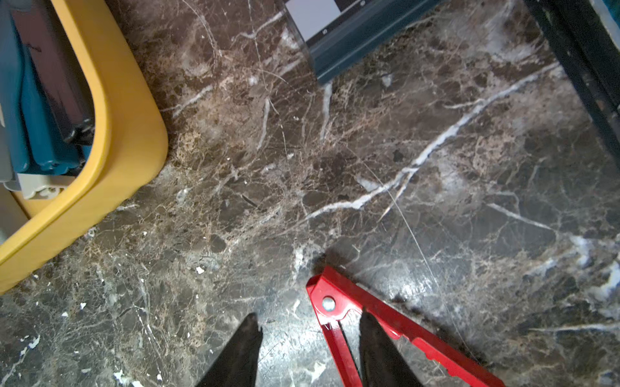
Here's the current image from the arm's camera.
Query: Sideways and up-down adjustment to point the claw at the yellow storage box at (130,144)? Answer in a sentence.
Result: To point right at the yellow storage box, I need to shift 12.6cm left and 5.2cm up.
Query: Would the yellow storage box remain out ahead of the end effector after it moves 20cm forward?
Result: No.
